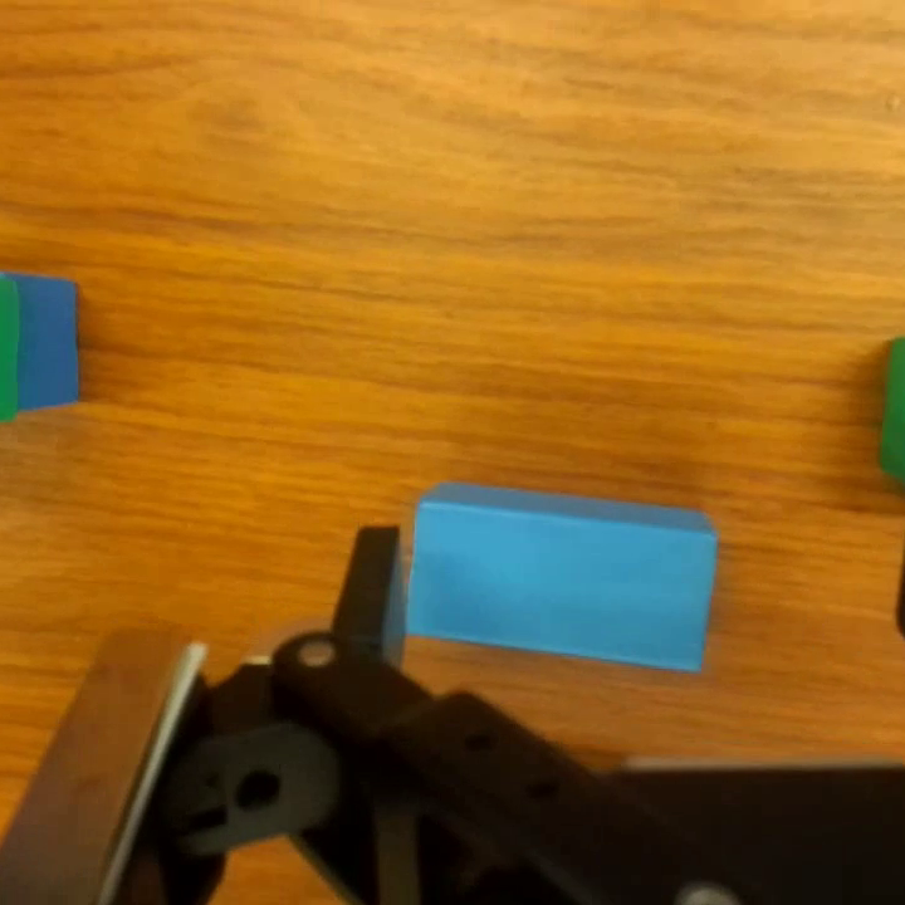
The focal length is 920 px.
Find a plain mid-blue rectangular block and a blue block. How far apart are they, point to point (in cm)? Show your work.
Plain mid-blue rectangular block: pixel (553, 573), depth ≈ 18.2 cm
Blue block: pixel (50, 372), depth ≈ 21.2 cm
Offset in the image plane ≈ 12.1 cm
Depth offset = 21.2 − 18.2 = 3.0 cm
Total distance = √(offset in the image plane² + depth offset²) = √(12.1² + 3.0²) = 12.5 cm
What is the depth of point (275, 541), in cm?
22.4
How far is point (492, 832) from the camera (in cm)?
8.0
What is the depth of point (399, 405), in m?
0.216
